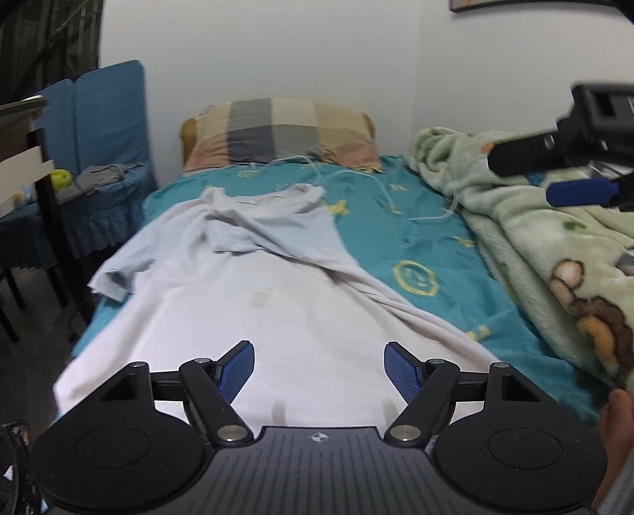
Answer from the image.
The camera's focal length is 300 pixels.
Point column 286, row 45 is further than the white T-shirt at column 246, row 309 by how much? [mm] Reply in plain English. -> Around 703 mm, I think.
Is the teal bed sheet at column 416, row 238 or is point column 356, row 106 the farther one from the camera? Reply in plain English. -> I'd go with point column 356, row 106.
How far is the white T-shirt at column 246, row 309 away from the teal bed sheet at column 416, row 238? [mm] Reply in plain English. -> That's roughly 358 mm.
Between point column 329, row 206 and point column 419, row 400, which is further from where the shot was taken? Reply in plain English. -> Point column 329, row 206 is farther.
